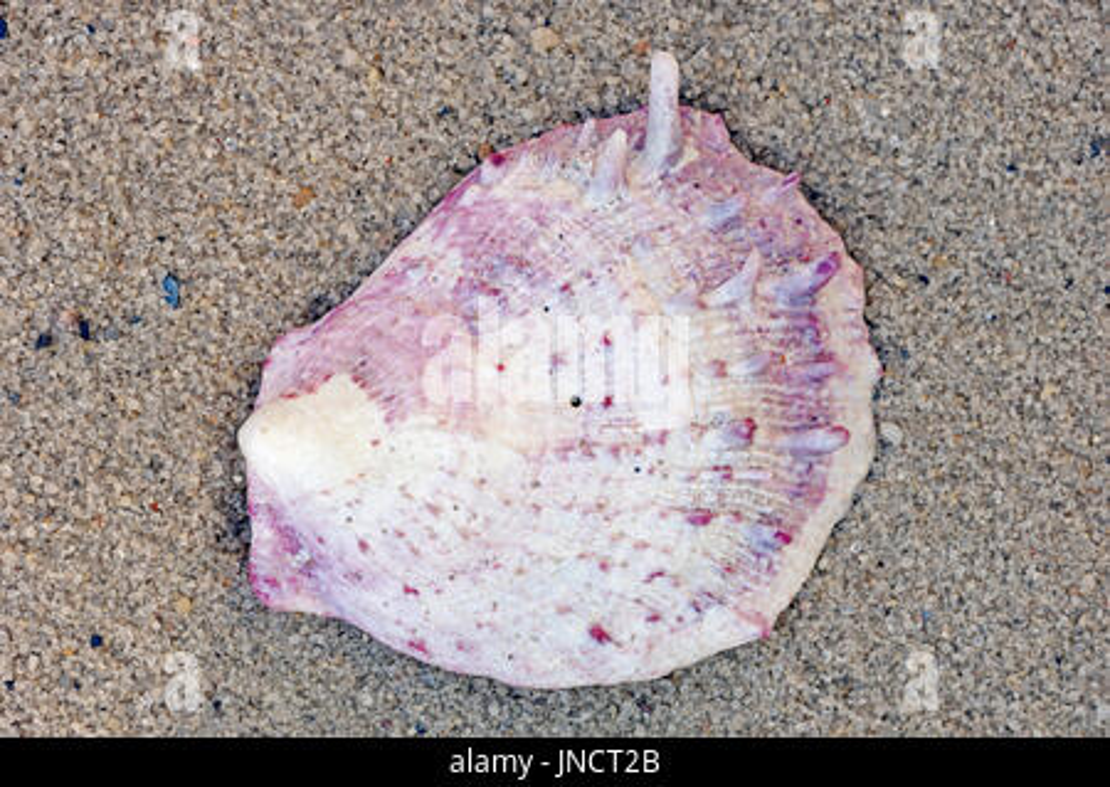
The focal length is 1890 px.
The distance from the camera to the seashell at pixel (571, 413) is 7 inches.
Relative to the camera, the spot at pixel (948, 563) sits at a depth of 7 inches.
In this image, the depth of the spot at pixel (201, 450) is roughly 7 inches.
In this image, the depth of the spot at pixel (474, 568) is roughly 7 inches.
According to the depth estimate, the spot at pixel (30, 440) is 7 inches from the camera.
